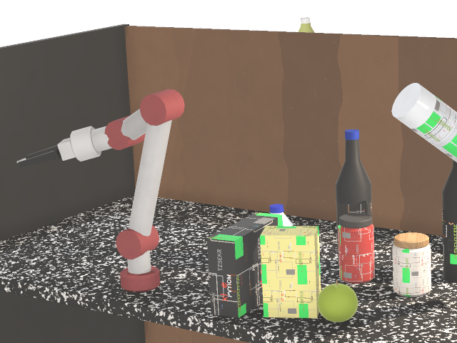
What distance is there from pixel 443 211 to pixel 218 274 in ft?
1.620

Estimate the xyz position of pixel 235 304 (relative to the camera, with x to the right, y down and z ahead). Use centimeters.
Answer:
(1.3, 25.7, 254.2)

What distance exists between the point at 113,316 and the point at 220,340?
29.9 centimetres

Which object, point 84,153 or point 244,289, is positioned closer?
point 244,289

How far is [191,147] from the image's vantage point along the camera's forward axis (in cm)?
342.2

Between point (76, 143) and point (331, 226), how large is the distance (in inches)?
27.79

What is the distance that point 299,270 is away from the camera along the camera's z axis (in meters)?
2.507

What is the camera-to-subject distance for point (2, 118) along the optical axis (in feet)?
10.305

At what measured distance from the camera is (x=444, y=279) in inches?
106.93

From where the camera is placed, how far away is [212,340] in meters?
3.519

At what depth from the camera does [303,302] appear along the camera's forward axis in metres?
2.520

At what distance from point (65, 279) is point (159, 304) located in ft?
0.963

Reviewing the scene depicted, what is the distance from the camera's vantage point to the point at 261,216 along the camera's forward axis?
267.4 centimetres

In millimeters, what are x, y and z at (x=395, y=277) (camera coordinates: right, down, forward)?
(334, 213, 2629)

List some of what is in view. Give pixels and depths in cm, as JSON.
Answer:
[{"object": "box", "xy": [290, 271], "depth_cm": 251.1}]

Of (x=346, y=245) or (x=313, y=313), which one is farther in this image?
(x=346, y=245)

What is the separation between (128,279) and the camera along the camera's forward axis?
2732mm

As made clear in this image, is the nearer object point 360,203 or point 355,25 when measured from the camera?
point 360,203
